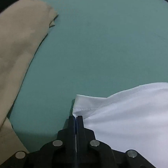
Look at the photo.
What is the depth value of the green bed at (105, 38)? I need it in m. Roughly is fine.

Depth: 0.20 m.

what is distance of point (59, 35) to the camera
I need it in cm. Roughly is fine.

Its depth is about 18 cm.

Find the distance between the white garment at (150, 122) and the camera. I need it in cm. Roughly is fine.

About 13 cm.

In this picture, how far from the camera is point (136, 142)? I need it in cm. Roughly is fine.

Approximately 12 cm.

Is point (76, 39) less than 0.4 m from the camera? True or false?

true

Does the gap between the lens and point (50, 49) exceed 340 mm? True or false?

false

